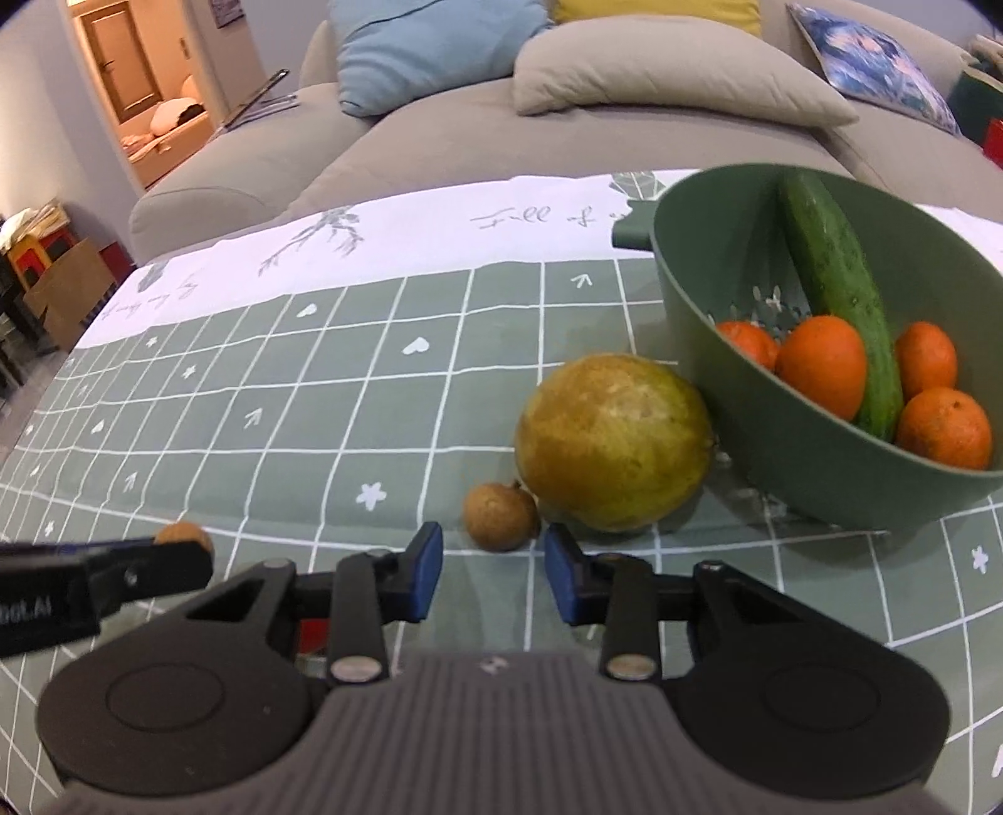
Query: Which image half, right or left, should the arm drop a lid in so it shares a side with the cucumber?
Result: right
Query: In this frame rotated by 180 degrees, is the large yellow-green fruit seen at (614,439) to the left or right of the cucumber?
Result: right
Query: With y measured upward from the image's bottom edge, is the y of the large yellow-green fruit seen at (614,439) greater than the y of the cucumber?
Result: no
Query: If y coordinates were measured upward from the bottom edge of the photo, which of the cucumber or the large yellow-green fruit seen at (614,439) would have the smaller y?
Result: the large yellow-green fruit
